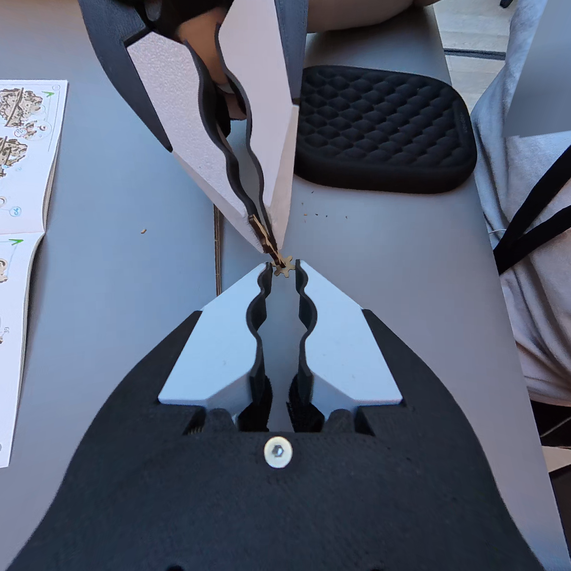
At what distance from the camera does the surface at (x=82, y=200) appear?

19.1 cm or so.

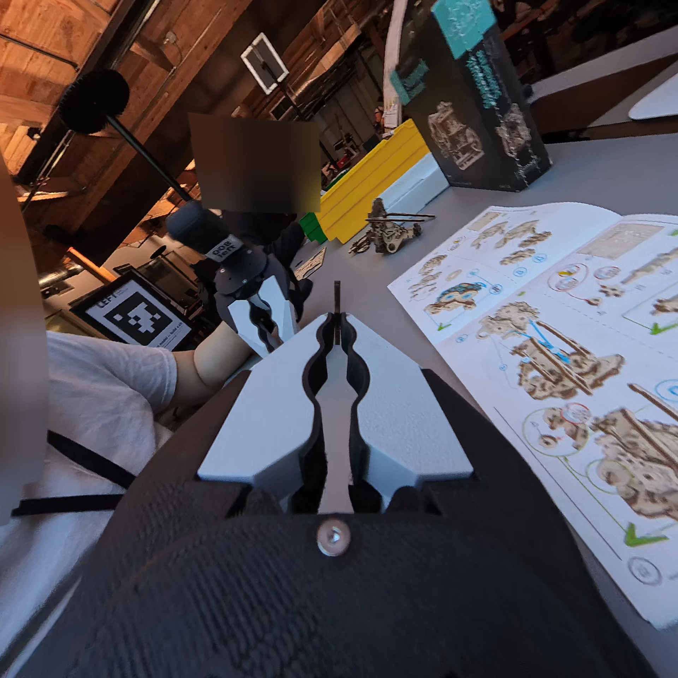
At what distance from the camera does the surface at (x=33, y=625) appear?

22.2 cm or so.

